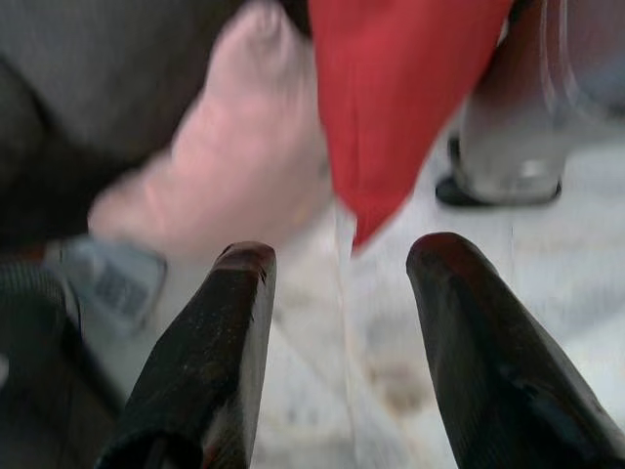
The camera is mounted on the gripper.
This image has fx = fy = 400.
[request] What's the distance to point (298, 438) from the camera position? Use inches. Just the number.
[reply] 32.7
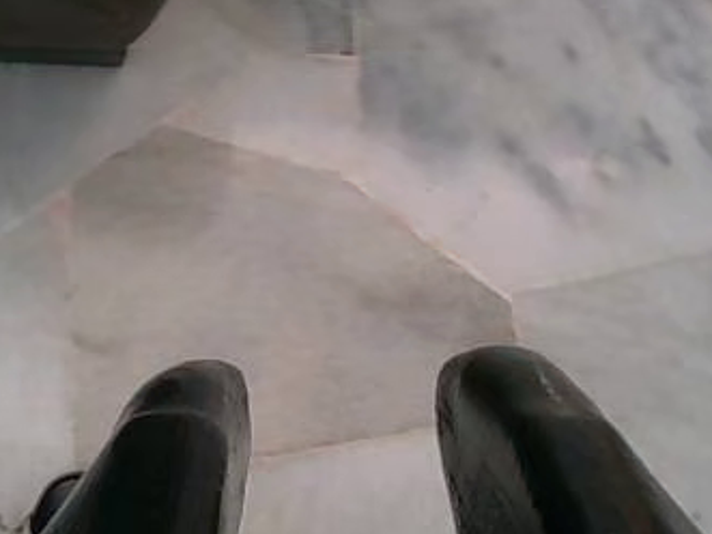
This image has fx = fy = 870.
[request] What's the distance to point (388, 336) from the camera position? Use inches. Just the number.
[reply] 26.0
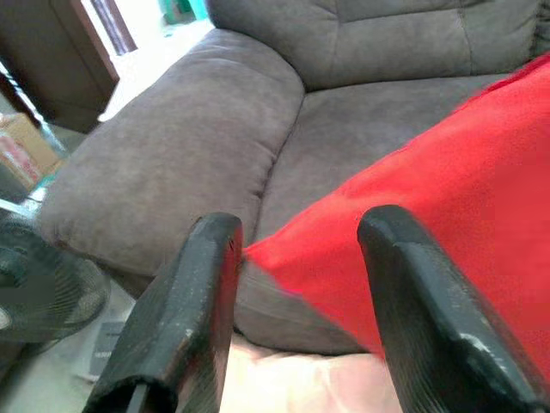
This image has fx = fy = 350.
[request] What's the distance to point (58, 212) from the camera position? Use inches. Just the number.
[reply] 16.3
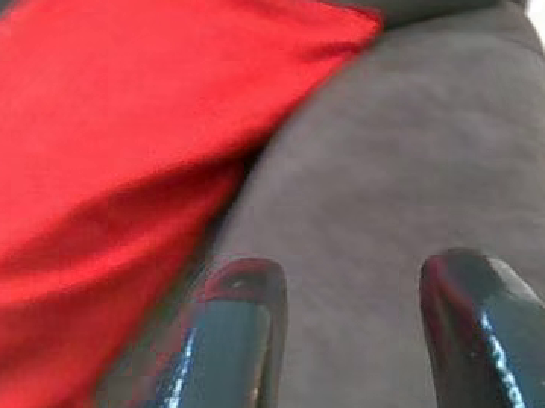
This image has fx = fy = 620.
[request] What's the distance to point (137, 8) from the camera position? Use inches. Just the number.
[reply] 25.1
